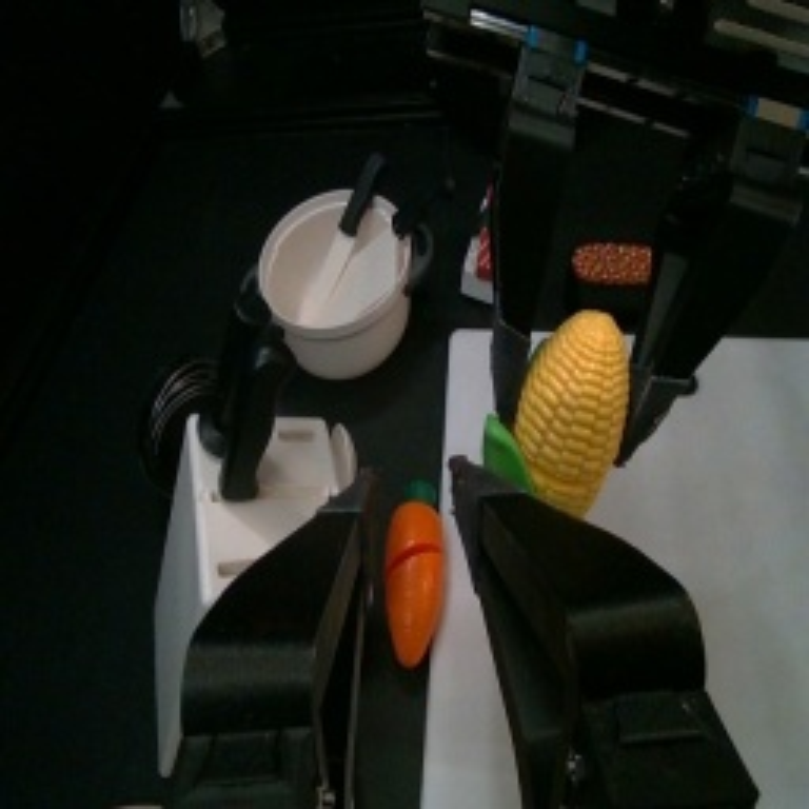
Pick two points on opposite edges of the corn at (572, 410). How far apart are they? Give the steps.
Physical span: about 3.0 cm
Edge pixels: (519, 400), (625, 421)
Apparent span = sqrt((625 - 519)^2 + (421 - 400)^2) = 108 px
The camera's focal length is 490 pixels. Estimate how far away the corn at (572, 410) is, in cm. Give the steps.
Depth = focal length * physical span / apparent span = 490 * 3.0 / 108 = 13.6 cm
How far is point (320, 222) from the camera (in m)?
0.375
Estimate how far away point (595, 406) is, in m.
0.136
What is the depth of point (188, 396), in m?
0.305
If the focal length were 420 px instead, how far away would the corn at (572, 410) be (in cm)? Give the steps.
Depth = focal length * physical span / apparent span = 420 * 3.0 / 108 = 11.7 cm
